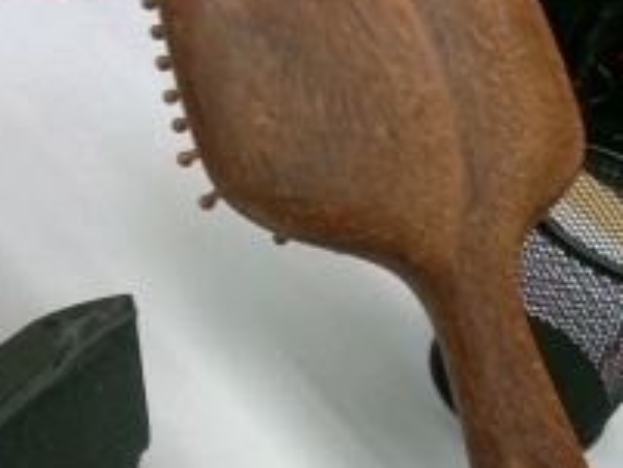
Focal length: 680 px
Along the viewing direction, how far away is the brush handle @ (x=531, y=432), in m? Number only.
0.104

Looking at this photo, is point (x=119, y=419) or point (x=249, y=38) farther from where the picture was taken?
point (x=249, y=38)

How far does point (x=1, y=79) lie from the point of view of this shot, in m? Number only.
0.384

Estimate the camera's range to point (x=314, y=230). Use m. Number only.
0.115

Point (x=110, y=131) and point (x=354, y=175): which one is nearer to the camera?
point (x=354, y=175)

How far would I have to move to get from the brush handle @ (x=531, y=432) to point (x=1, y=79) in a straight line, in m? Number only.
0.359

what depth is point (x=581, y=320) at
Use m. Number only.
0.214

